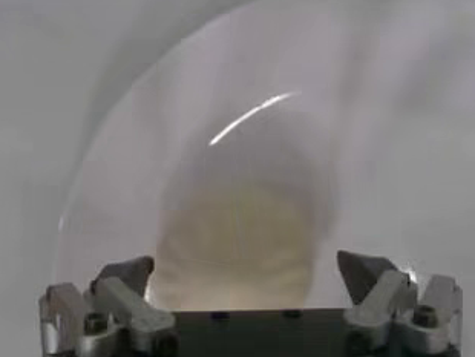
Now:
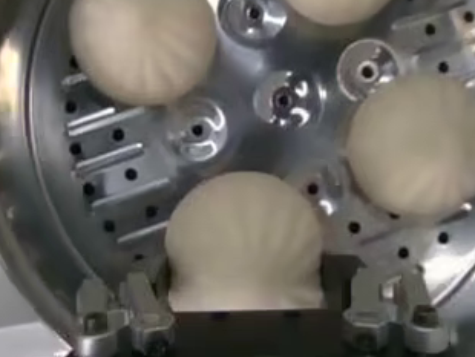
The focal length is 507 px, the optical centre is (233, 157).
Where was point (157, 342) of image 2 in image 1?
on the gripper
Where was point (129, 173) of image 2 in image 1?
out of view
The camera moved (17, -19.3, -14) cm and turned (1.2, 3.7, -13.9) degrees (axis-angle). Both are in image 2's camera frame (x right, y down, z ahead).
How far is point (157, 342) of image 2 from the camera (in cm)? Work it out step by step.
Same point in image 1: it moves with the camera, so can't triangulate
Depth by eye ≈ 14.9 cm
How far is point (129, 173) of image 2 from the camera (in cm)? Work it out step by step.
Same point in image 1: out of view, so can't triangulate
Depth by eye ≈ 28.0 cm
